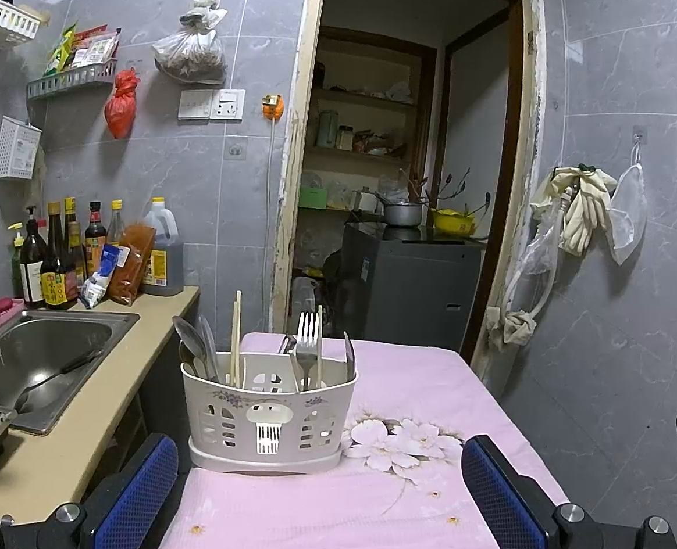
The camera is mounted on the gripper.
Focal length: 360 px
> Find the distance between the spot at <324, 231> and the steel sink near <35, 362>. Answer in inches. A rough figure will do. Don't use digits.
Seventy-two inches.
> I need the actual distance from the spot at <18, 423> to the fork near <307, 345>, not the on-screen one. Answer in inches. A rough figure will do. Don't use digits.
Seventeen inches.
> Which is farther out, the fork near <307, 345> or the steel sink near <35, 362>?
The steel sink.
> Give the depth of the spot at <467, 195> relative to the camera. Answer in inches. A rough figure will do. Don't use digits.
Sixty-seven inches.
> Please report the distance between the lens and the spot at <236, 438>. Answer in inches. A rough figure will do. Don't use digits.
Thirteen inches.
> camera to the white utensil caddy near <268, 415> distance pls
Answer in inches. A rough figure will do. Don't use digits.
Thirteen inches.
